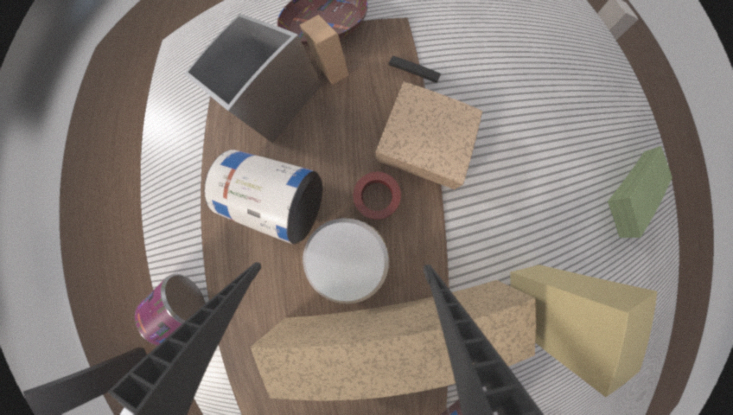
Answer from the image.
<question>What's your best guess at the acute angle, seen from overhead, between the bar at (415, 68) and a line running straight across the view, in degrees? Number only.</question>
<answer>25</answer>
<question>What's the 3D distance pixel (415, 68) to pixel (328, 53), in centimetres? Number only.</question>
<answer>11.1</answer>
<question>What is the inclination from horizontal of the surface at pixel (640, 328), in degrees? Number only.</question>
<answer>0</answer>
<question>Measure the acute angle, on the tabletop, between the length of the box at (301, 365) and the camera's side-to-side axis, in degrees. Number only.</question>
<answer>11</answer>
